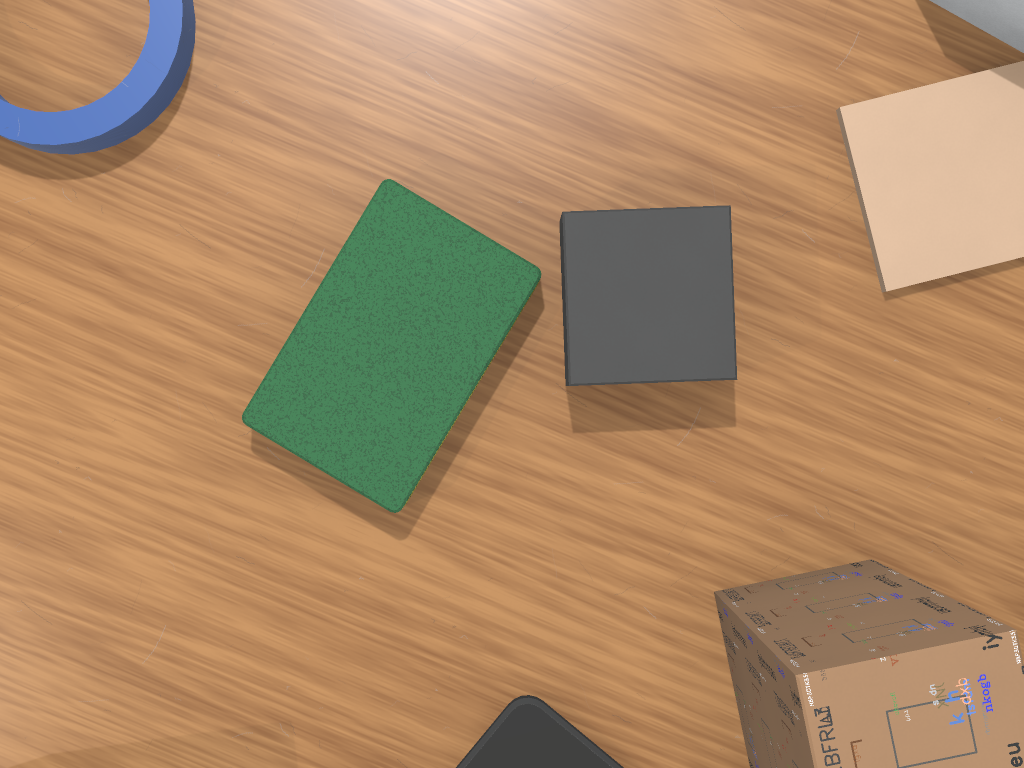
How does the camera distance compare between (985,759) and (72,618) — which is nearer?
(985,759)

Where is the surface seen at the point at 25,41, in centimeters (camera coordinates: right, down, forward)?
(-19.2, -13.5, 60.6)

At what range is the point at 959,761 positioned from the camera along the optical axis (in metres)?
0.430

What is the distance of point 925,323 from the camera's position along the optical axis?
60.6 cm

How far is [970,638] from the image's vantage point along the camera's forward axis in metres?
0.432

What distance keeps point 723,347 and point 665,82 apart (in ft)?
0.372

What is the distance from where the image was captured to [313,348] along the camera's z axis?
581 millimetres

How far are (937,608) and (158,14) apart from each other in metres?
0.355

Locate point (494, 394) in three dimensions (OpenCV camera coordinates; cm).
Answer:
(-0.7, 0.4, 60.6)

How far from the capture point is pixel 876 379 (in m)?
0.606

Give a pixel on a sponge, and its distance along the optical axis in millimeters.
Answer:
(392, 346), 581 millimeters

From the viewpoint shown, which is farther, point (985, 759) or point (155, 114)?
point (155, 114)

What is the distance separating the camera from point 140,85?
1.908 feet

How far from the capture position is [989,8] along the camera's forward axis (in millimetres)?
581

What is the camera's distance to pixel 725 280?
22.36 inches

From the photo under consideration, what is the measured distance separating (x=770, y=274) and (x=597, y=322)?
0.082 meters

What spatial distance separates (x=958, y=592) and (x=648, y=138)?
0.217 meters
